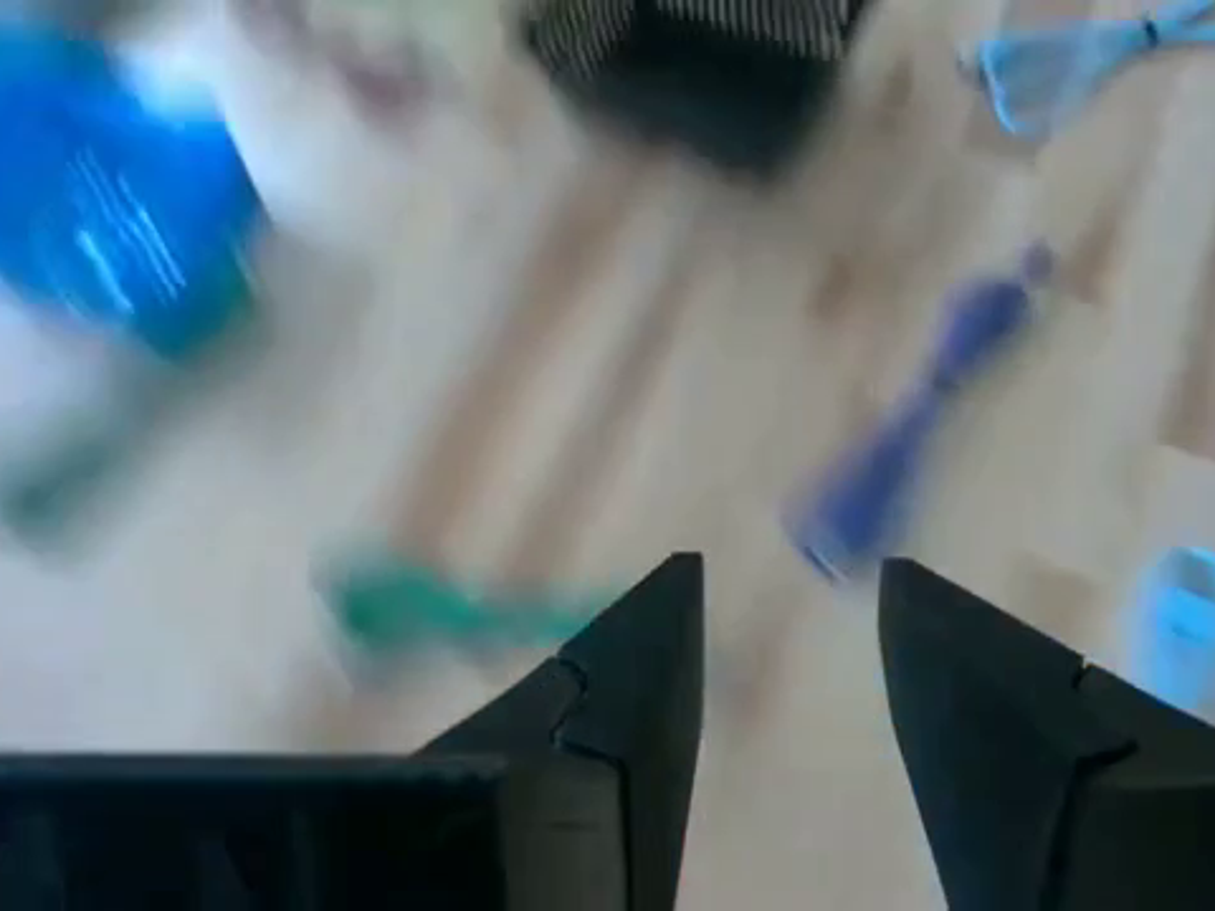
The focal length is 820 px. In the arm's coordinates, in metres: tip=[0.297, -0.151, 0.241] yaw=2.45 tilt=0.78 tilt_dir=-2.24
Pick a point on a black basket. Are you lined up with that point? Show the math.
Black basket: pixel (707, 72)
Spot straight below the gripper: (758, 760)
Error right in the image ≈ -0.020 m
Error up in the image ≈ 0.357 m
Image right, in the arm's axes = (cos(yaw), sin(yaw)) = (cos(2.45), sin(2.45)) = (-0.770, 0.638)
Image up, in the arm's axes = (-sin(yaw), cos(yaw)) = (-0.638, -0.770)
Move = error right · image right + error up · image up = -0.020 · (-0.770, 0.638) + 0.357 · (-0.638, -0.770) = (-0.212, -0.288) m
Target = tip + move = (0.297, -0.151) + (-0.212, -0.288) = (0.085, -0.439) m
Length of the move = √((-0.212)² + (-0.288)²) = 0.358 m
Lined up (within 0.02 m)? 0.358 ≥ 0.02, so no
